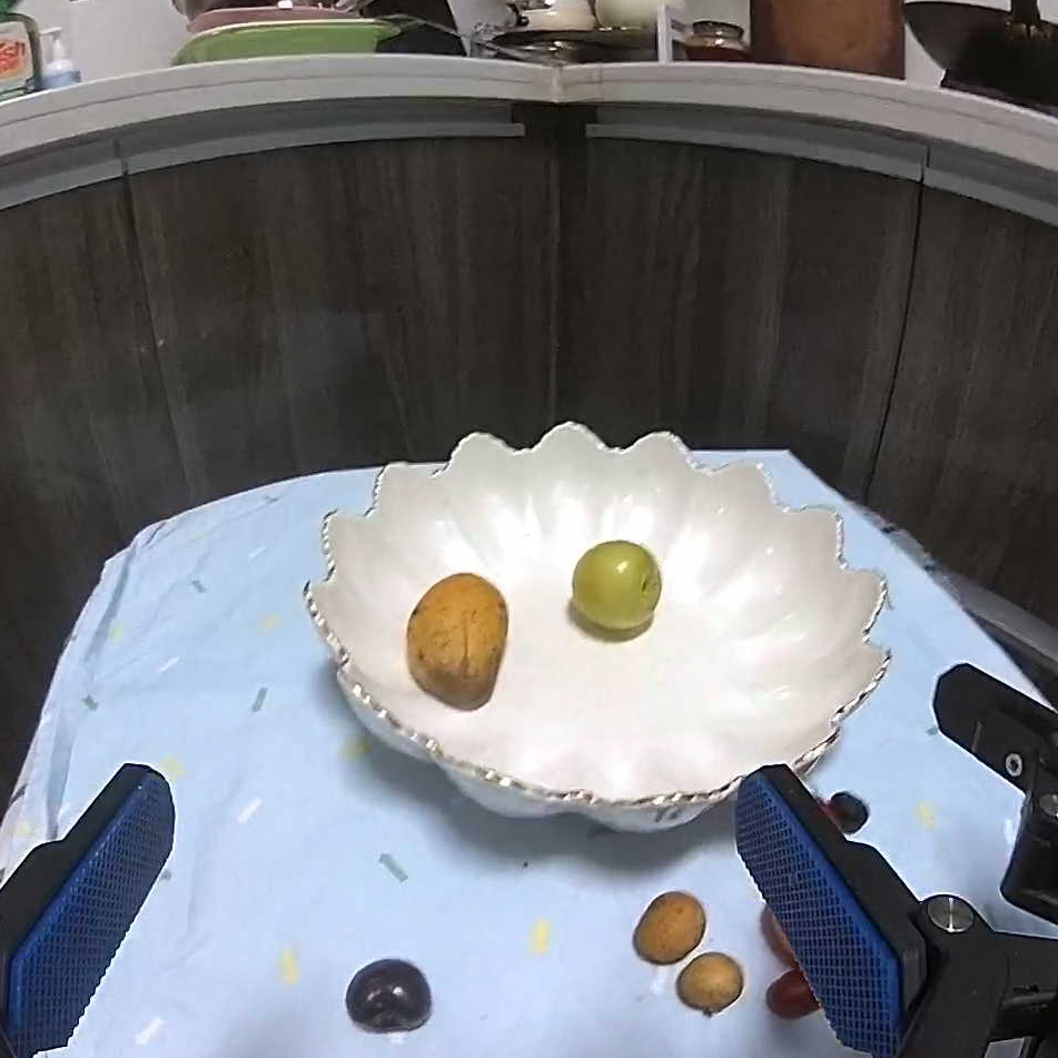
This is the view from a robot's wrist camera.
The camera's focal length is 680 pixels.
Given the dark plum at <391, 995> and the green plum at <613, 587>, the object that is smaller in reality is the dark plum.
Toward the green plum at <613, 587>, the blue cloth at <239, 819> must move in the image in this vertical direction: up.
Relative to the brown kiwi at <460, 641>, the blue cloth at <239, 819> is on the left in the image.
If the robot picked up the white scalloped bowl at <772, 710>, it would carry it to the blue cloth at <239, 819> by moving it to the left in the frame.
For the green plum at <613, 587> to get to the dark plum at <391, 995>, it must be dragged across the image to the left.
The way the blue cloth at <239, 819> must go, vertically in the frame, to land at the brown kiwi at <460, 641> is up.
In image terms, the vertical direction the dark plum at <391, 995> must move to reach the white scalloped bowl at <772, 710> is up.
